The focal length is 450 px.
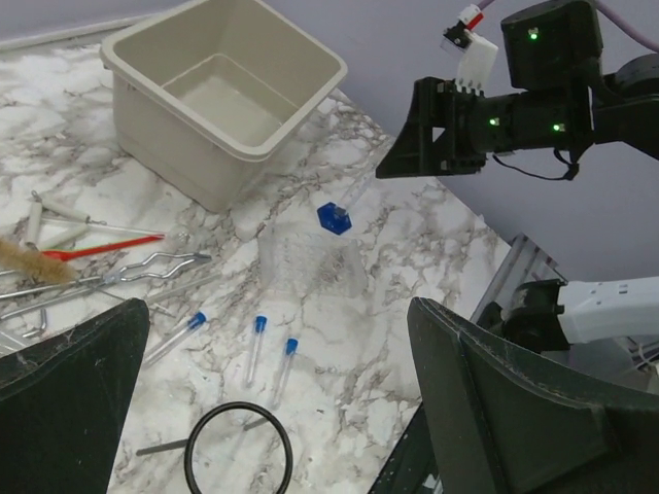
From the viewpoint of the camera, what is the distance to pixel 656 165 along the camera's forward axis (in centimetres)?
70.2

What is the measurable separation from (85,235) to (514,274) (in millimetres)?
687

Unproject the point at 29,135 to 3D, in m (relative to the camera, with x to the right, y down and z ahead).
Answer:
(-0.368, -0.137, 0.520)

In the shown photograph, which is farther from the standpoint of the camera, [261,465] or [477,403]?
[261,465]

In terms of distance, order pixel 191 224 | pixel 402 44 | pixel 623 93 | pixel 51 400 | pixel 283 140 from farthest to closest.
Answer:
pixel 402 44 → pixel 191 224 → pixel 283 140 → pixel 623 93 → pixel 51 400

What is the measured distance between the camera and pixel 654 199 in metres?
0.727

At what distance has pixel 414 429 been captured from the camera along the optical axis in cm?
54.5

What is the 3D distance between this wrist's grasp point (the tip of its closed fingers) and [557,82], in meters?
0.341

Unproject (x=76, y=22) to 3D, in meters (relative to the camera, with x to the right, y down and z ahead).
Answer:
(-0.388, -0.345, 0.658)

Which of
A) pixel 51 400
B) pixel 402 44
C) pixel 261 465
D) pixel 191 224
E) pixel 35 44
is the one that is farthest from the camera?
pixel 402 44

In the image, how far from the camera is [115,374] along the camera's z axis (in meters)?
0.117

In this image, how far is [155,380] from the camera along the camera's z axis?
0.438 metres

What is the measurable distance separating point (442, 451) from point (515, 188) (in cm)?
79.9

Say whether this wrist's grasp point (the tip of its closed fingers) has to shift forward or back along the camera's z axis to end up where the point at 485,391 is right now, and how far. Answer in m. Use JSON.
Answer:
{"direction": "back", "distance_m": 0.055}

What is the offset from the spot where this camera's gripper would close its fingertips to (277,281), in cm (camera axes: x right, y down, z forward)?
(-5.1, 2.4, 42.1)

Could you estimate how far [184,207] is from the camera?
567mm

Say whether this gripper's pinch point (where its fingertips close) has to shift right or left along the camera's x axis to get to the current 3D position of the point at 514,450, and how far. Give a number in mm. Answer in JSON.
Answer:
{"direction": "right", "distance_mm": 50}

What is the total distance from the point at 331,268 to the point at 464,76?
0.956 ft

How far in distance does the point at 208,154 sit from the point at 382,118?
1.657 feet

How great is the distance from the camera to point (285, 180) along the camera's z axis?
67.6 cm

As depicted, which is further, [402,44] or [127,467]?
[402,44]

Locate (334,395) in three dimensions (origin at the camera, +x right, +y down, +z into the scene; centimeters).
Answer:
(0.5, 17.4, 51.9)

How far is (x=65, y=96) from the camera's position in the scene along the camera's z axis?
1.887 feet

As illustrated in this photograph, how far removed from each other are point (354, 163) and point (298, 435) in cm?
46.7

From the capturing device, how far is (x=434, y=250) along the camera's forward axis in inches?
29.39

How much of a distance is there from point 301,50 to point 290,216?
0.248 metres
